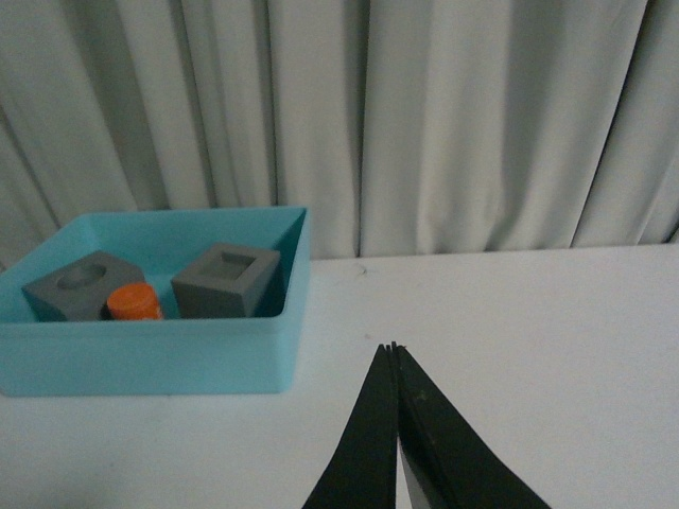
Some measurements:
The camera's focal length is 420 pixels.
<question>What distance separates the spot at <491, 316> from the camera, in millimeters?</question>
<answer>Its depth is about 523 millimeters.</answer>
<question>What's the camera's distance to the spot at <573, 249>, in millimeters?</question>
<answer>Depth: 651 millimeters.</answer>
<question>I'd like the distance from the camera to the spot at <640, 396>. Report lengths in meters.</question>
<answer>Roughly 0.41 meters from the viewpoint.</answer>
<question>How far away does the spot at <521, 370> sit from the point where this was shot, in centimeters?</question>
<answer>It's 45 centimeters away.</answer>
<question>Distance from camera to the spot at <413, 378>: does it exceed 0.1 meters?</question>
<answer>no</answer>
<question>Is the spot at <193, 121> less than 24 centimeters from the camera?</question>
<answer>no</answer>
